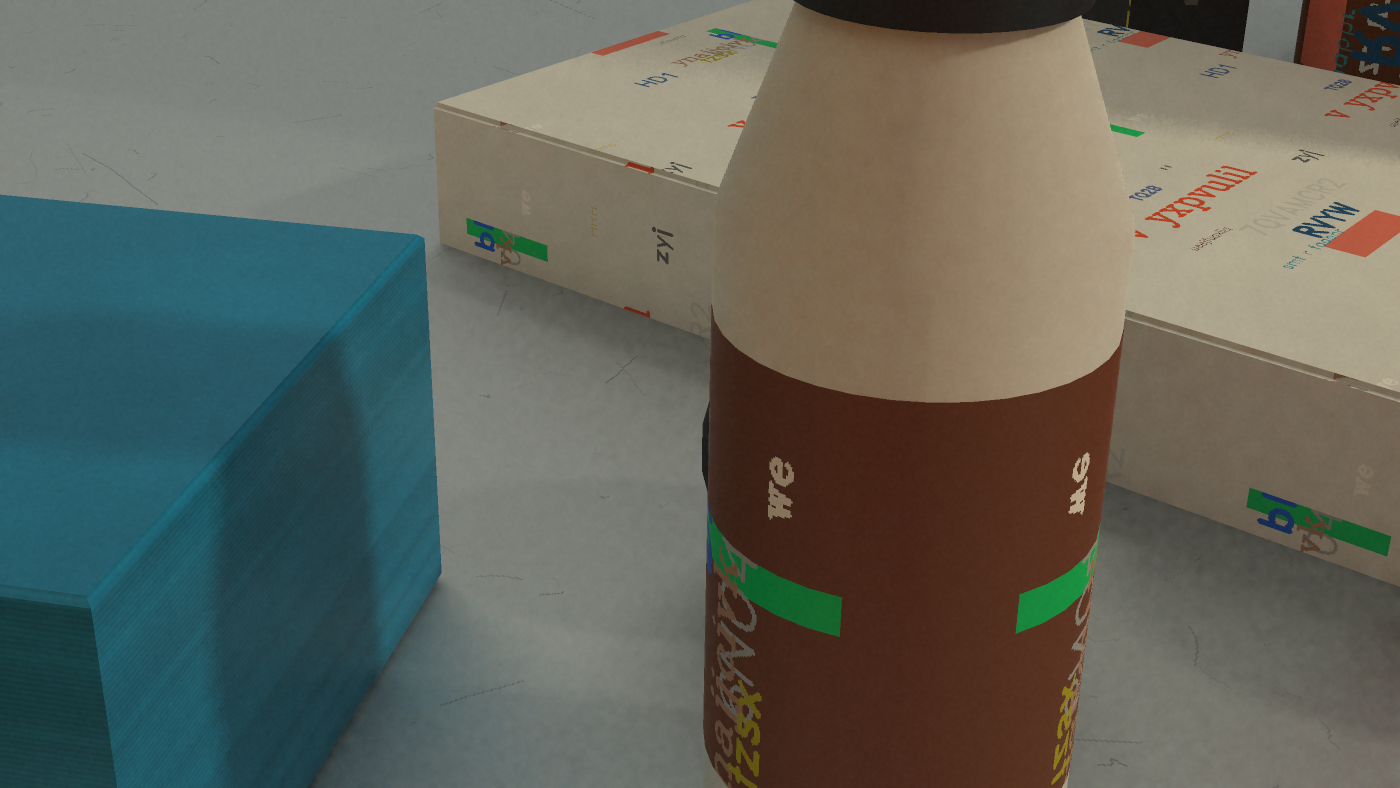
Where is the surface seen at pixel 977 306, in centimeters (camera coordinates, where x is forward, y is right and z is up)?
(18.2, 2.6, 0.8)

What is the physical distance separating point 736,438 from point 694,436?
5.00 inches

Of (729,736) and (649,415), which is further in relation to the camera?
(649,415)

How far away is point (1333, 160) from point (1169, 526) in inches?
3.96

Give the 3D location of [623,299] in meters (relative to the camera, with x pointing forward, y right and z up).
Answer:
(0.372, -0.014, 0.018)

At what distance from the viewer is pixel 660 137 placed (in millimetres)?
372

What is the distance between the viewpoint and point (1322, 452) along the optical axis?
289 millimetres

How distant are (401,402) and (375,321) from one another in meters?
0.017

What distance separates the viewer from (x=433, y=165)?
44.2 centimetres

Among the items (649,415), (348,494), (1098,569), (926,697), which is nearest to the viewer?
(926,697)

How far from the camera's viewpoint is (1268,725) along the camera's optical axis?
0.257 m

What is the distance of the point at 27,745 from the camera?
19.0 centimetres

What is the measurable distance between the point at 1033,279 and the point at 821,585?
1.52 inches

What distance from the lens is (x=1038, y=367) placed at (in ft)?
0.613

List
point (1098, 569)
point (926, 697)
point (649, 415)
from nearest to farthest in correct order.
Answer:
point (926, 697) < point (1098, 569) < point (649, 415)

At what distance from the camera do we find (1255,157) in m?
0.367

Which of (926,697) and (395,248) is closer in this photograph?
(926,697)

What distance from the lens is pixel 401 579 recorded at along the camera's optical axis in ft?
0.880

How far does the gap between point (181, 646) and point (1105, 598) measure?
0.139 metres

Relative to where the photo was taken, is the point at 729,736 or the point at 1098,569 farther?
the point at 1098,569

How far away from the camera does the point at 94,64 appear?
505mm

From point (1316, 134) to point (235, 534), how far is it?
247 millimetres

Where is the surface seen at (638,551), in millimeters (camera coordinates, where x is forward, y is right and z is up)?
(294, -9, -24)
